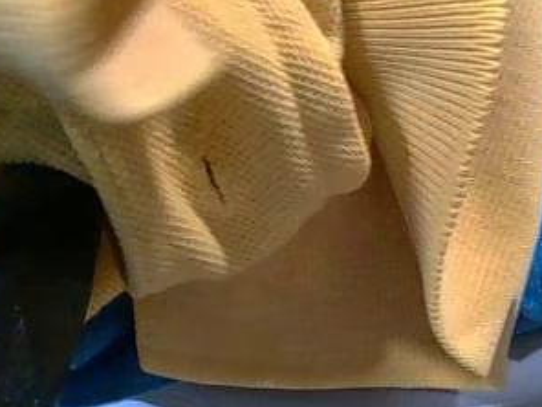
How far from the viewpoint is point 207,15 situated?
72mm

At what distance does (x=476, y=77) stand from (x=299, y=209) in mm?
26

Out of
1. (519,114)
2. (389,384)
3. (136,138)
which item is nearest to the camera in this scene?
(136,138)

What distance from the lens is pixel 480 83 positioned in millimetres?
84

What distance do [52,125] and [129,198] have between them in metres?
0.012

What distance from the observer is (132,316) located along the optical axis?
0.115 m

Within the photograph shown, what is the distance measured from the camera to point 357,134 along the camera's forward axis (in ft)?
0.279

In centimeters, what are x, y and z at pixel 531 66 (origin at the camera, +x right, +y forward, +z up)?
(3.7, 10.5, 2.0)

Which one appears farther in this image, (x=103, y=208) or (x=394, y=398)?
(x=394, y=398)

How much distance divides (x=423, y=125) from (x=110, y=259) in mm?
40

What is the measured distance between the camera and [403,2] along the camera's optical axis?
0.080 meters

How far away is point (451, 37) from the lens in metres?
0.081

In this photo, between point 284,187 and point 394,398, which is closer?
point 284,187

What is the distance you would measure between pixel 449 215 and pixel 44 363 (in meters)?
0.053

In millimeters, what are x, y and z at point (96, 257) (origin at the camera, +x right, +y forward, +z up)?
(-20, 85, -6)

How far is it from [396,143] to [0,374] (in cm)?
5.2

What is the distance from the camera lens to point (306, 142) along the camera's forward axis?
0.269 ft

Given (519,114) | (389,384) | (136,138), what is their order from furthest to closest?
1. (389,384)
2. (519,114)
3. (136,138)

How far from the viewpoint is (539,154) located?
10.5 cm

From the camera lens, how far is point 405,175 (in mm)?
94

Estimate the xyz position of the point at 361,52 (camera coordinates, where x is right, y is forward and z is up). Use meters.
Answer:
(0.010, 0.084, 0.017)
